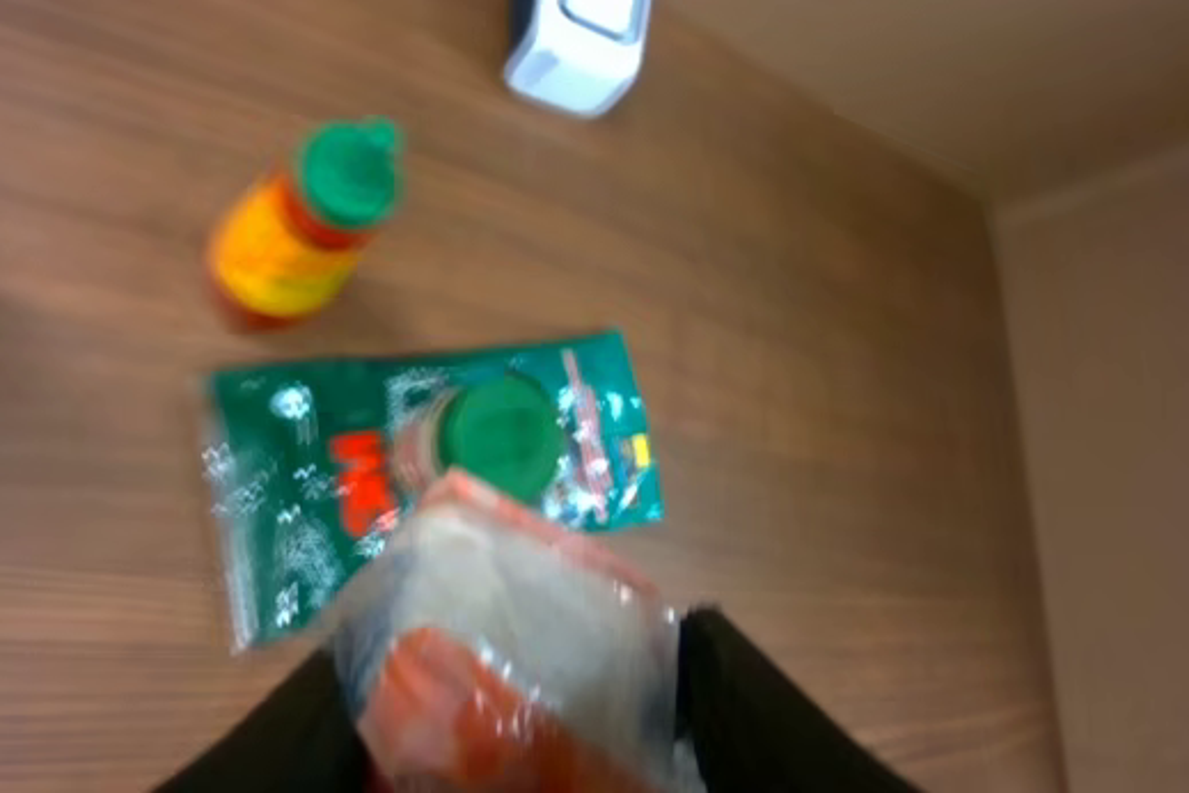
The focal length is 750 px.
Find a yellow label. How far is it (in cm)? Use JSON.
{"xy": [282, 276], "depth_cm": 33.0}
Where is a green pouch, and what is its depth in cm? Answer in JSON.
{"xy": [308, 415], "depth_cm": 39.8}
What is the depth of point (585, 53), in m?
0.514
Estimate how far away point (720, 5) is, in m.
0.662
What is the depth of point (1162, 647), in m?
0.771
